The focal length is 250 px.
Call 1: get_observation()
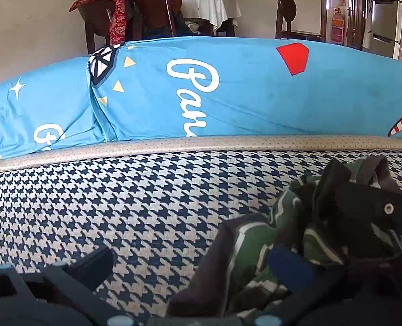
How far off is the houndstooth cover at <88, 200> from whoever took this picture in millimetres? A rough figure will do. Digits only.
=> 322
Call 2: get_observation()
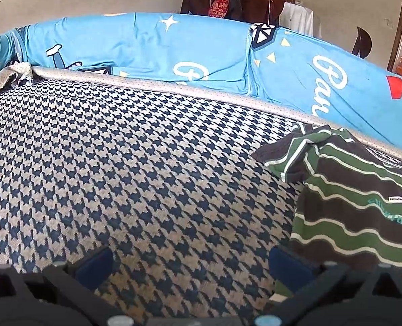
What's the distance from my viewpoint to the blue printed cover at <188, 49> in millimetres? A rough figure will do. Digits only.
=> 501
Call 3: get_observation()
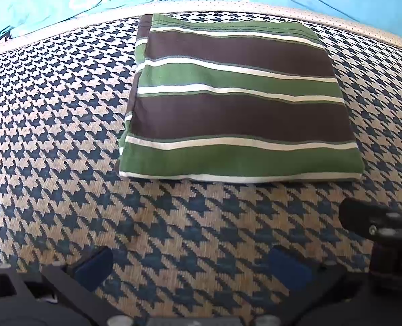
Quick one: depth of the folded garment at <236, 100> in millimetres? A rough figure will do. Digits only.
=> 197
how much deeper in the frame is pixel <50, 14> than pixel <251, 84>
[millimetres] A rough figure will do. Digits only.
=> 151
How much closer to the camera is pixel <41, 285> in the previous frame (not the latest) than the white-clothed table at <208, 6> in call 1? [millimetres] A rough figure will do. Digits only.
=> 1466
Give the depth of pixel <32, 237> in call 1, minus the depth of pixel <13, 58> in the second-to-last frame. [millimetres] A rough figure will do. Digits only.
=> -270
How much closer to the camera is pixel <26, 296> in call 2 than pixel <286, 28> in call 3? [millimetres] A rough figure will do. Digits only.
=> 171
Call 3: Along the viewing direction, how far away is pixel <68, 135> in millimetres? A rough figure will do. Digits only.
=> 226
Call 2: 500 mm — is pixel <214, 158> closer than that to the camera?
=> yes
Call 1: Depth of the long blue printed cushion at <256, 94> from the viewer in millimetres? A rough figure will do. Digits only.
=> 392
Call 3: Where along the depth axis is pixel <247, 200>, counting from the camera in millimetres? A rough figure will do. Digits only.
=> 181
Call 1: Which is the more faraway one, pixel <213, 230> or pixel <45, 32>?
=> pixel <45, 32>
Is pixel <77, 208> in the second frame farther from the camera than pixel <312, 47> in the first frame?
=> no
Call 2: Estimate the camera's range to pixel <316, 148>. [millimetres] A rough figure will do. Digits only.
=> 374
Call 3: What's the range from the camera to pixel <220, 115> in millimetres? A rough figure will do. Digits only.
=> 191
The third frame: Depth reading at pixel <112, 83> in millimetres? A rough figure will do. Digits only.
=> 262
